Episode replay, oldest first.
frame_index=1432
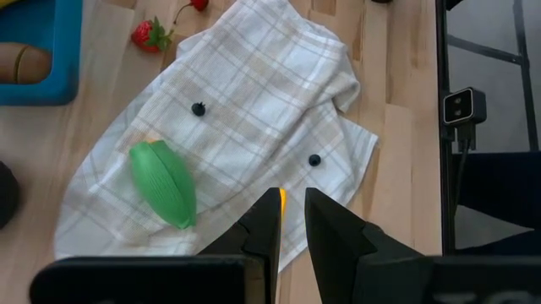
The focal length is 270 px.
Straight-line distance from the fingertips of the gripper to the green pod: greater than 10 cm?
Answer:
Yes
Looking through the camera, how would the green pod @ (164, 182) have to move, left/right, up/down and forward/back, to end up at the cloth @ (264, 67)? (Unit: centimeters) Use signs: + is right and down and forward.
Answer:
(8.7, -13.4, 9.6)
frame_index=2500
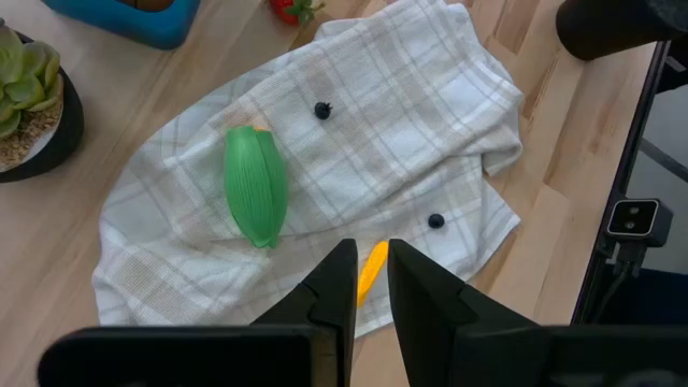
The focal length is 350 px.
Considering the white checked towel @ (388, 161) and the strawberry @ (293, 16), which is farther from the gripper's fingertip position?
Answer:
strawberry
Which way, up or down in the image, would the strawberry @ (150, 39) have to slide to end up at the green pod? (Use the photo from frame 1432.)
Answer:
down
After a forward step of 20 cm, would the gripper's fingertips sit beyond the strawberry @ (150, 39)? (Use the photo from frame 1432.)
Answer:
No
